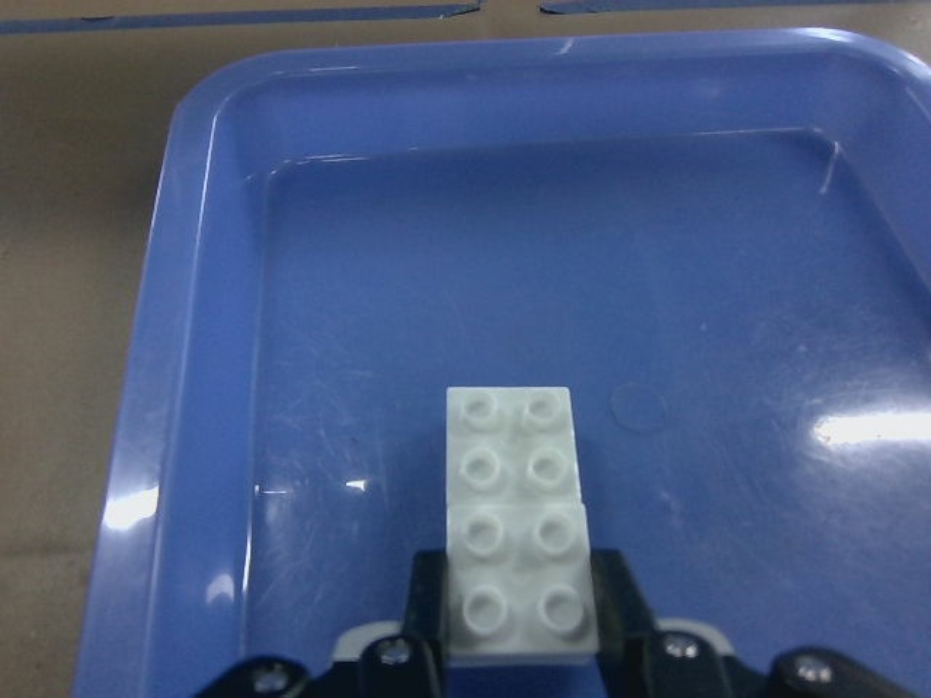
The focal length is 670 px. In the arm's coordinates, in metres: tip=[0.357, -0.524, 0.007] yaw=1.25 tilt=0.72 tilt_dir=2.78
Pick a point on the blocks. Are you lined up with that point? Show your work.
Blocks: at (515, 509)
Spot straight below the gripper: (519, 597)
Offset right in the picture ≈ -0.002 m
Offset up in the picture ≈ 0.014 m
Picture right, in the arm's axes = (cos(yaw), sin(yaw)) = (cos(1.25), sin(1.25)) = (0.315, 0.949)
Picture up, in the arm's axes = (-sin(yaw), cos(yaw)) = (-0.949, 0.315)
Move = offset right * picture right + offset up * picture up = -0.002 * (0.315, 0.949) + 0.014 * (-0.949, 0.315) = (-0.014, 0.003) m
Goal = tip + move = (0.357, -0.524) + (-0.014, 0.003) = (0.343, -0.521) m
Length of the move = sqrt((-0.014)^2 + 0.003^2) = 0.014 m
Lined up (within 0.02 m)? 0.014 < 0.02, so yes
